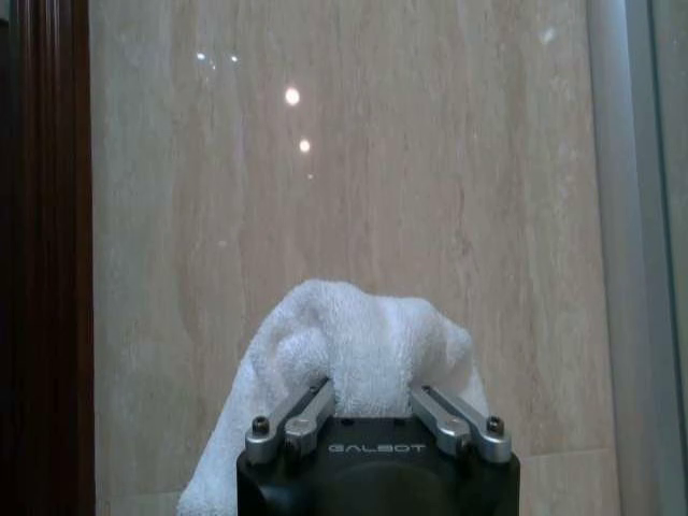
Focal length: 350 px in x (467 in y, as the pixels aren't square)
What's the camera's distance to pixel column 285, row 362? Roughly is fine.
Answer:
15 cm
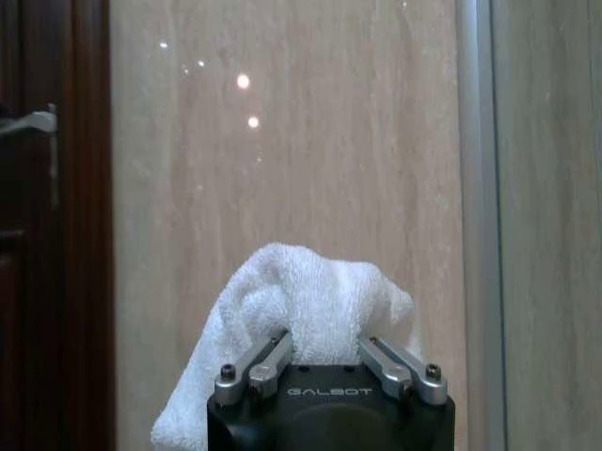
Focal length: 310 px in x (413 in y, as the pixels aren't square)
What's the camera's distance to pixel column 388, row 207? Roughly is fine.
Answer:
38 cm
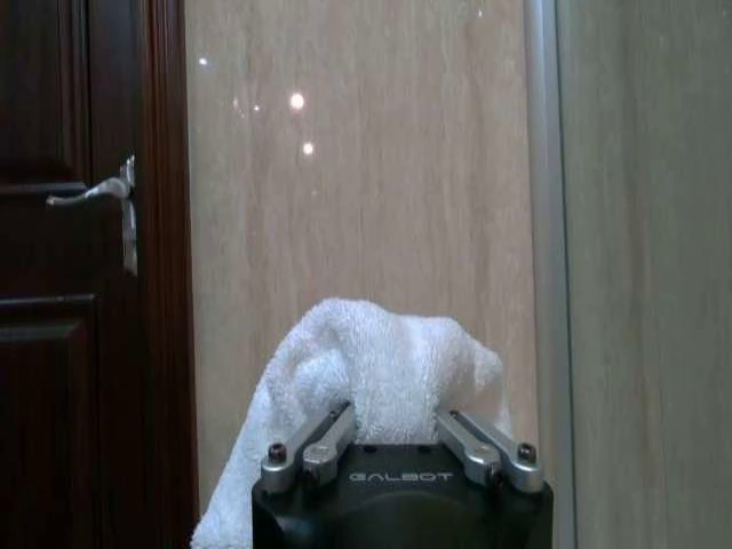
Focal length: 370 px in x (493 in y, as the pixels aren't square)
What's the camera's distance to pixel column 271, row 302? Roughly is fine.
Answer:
47 cm
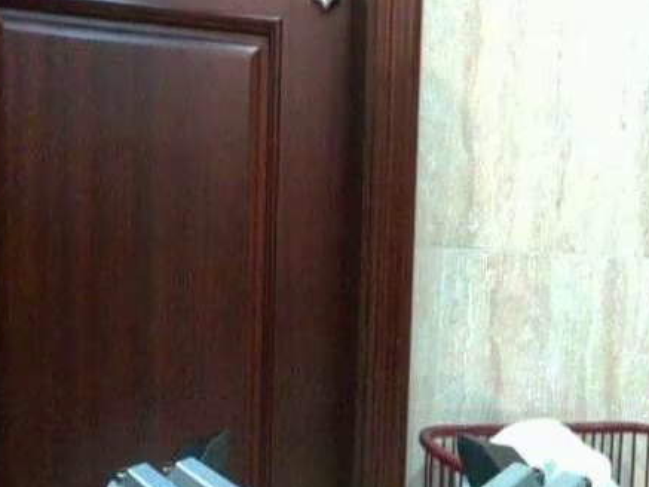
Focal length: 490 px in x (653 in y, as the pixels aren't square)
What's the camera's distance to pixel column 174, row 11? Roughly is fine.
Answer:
74 cm
